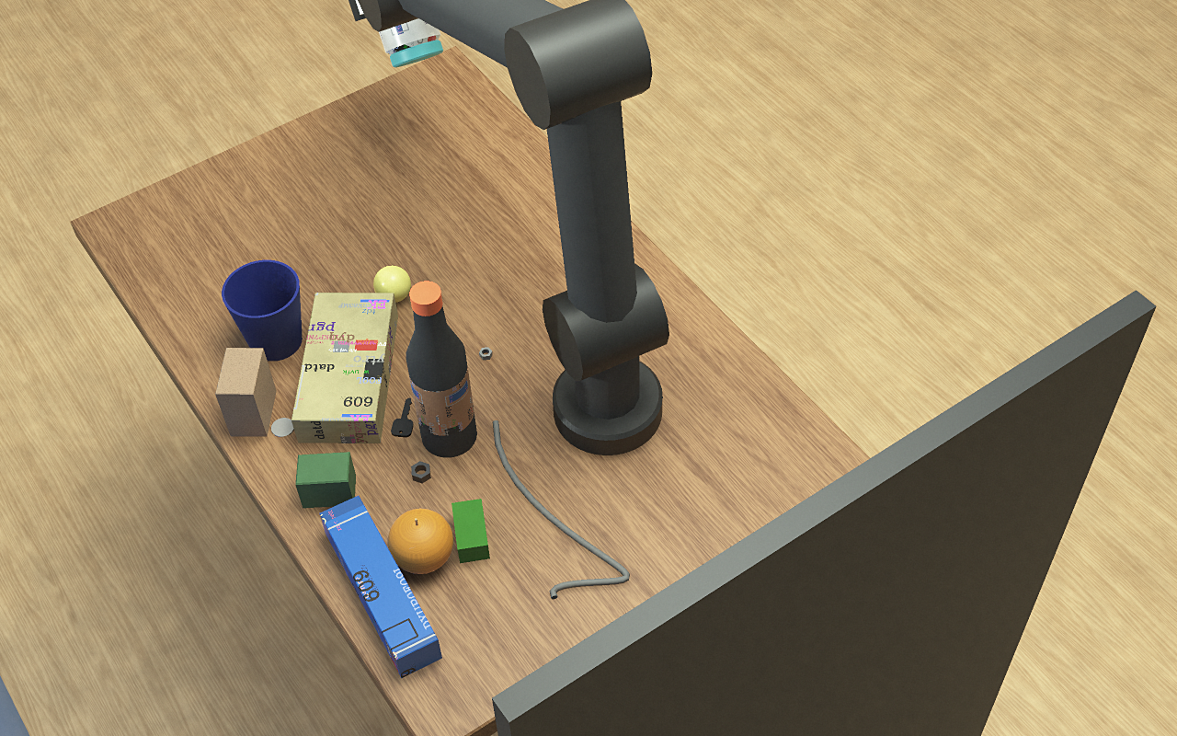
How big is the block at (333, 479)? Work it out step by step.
Physical size ≈ 6.0 cm
Endpoints: (296, 481), (355, 478)
Size in pixels = sqrt((355 - 296)^2 + (481 - 478)^2) = 59 px
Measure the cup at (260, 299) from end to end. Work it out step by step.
Physical size ≈ 10.1 cm
Endpoints: (259, 260), (263, 350)
Size in pixels = sqrt((263 - 259)^2 + (350 - 260)^2) = 90 px
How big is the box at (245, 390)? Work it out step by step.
Physical size ≈ 9.5 cm
Endpoints: (245, 348), (245, 435)
Size in pixels = 435 - 348 = 87 px
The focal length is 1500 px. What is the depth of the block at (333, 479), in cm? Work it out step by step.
Distance = focal length * physical size / size in pixels = 1500 * 6.0 / 59 = 152.5 cm
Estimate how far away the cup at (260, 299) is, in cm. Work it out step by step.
Distance = focal length * physical size / size in pixels = 1500 * 10.1 / 90 = 168.3 cm
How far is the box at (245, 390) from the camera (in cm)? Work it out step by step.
Distance = focal length * physical size / size in pixels = 1500 * 9.5 / 87 = 163.8 cm
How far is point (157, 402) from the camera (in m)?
2.482
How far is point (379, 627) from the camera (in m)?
1.433
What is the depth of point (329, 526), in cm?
150.3
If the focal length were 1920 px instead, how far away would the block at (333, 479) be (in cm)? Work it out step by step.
Distance = focal length * physical size / size in pixels = 1920 * 6.0 / 59 = 195.3 cm
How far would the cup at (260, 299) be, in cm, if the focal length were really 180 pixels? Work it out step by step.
Distance = focal length * physical size / size in pixels = 180 * 10.1 / 90 = 20.2 cm
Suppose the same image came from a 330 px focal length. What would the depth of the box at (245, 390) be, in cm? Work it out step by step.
Distance = focal length * physical size / size in pixels = 330 * 9.5 / 87 = 36.0 cm
